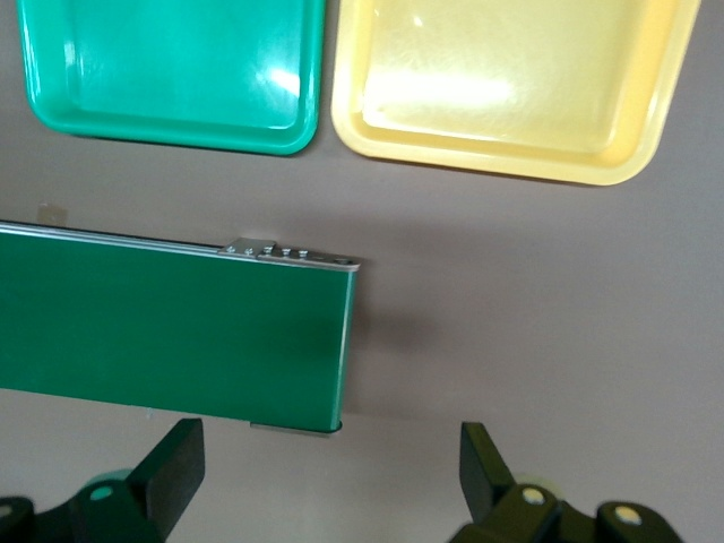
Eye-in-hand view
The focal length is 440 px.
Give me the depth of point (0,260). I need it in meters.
0.365 m.
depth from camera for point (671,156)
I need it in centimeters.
37.4 cm.
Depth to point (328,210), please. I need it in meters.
0.407 m.
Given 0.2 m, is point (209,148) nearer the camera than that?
Nope.
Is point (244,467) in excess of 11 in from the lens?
Yep.
